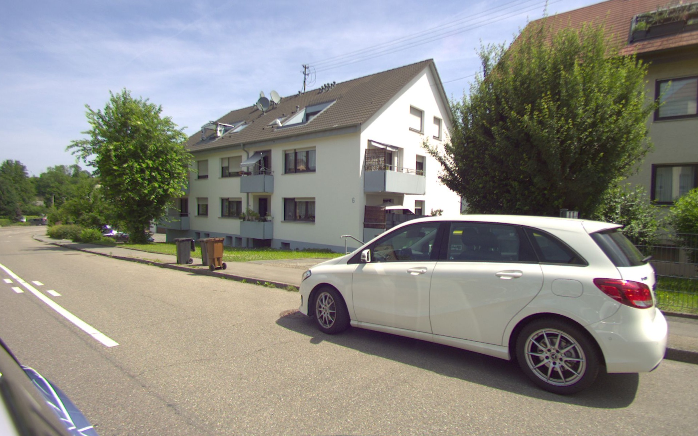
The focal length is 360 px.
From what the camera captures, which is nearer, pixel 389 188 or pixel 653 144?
pixel 653 144

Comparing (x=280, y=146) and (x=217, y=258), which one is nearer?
(x=217, y=258)

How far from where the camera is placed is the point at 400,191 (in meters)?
17.5

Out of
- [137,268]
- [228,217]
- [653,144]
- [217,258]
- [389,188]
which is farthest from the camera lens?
[228,217]

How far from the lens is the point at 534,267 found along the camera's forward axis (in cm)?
329

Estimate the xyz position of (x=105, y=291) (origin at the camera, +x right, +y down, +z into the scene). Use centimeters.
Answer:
(-566, 172, 861)

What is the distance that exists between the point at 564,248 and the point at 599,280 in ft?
1.58

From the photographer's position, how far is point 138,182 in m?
21.1

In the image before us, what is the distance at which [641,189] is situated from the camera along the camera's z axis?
8.81m

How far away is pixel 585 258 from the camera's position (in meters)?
3.09

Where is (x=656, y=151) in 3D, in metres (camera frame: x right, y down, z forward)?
(6.23, -1.27, 7.23)

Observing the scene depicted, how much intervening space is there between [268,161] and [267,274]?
14.3 meters

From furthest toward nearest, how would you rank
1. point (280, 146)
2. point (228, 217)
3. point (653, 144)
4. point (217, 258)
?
point (228, 217) → point (280, 146) → point (217, 258) → point (653, 144)

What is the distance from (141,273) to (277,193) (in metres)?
9.72

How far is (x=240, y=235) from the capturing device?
71.8 ft

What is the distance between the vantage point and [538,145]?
7.08 metres

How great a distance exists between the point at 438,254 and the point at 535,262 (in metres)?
0.95

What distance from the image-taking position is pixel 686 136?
11155mm

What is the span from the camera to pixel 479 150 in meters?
9.04

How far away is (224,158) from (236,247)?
232 inches

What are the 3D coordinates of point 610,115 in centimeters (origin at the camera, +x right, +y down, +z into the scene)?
(510, -187, 692)

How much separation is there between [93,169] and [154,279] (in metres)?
17.7

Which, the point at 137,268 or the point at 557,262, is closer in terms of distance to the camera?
the point at 557,262
